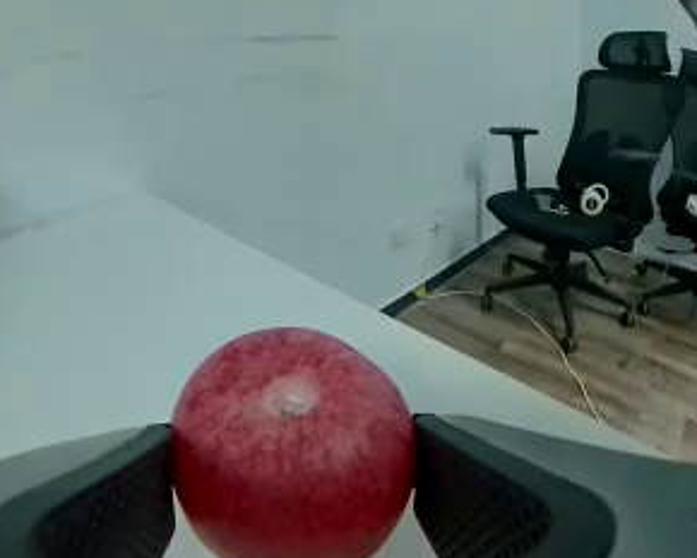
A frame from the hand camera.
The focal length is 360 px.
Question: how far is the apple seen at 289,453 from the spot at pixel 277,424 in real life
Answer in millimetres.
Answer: 6

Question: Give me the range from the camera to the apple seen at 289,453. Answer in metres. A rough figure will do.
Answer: 0.07

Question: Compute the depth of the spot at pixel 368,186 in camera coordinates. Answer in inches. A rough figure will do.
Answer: 47

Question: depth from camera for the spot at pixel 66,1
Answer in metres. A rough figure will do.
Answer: 0.43

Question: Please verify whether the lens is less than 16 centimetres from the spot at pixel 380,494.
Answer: yes

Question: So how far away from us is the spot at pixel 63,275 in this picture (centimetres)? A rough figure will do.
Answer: 36

